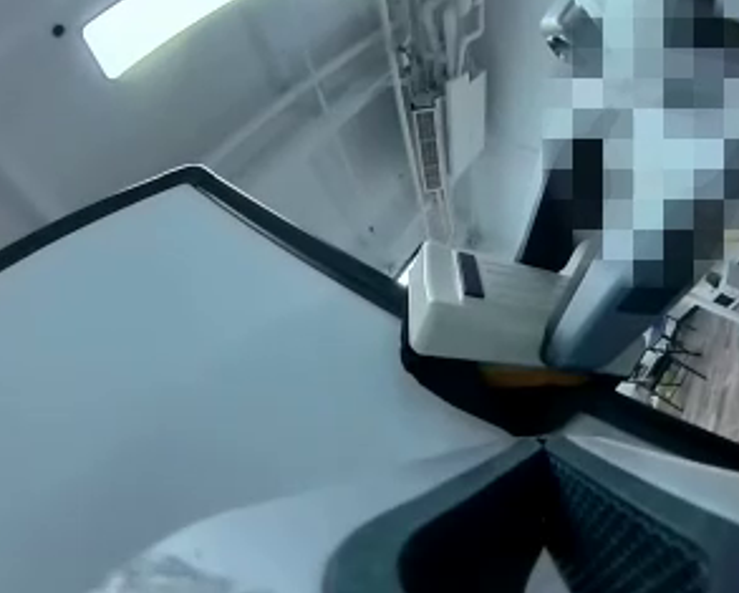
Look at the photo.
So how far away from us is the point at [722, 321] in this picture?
around 2.46 m
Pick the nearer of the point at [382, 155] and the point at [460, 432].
the point at [460, 432]
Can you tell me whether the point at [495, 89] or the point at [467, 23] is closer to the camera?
the point at [467, 23]
